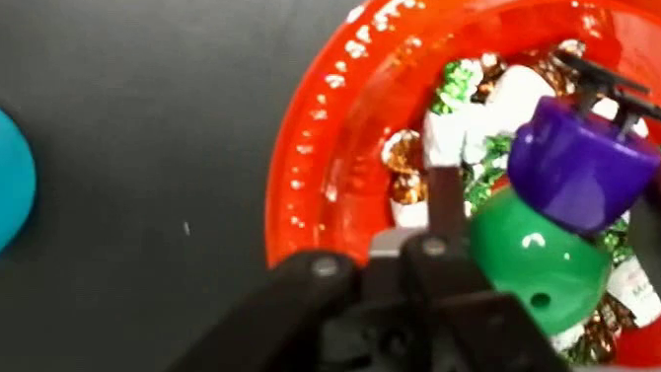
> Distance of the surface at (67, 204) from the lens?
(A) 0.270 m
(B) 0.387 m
A
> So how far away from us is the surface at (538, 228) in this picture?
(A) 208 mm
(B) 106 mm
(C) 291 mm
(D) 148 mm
D
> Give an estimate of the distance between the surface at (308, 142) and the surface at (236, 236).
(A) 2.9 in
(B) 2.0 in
A
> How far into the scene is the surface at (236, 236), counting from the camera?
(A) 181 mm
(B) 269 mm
B
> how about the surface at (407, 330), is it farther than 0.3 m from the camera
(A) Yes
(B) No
B
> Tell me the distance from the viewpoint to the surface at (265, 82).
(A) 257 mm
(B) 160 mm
A
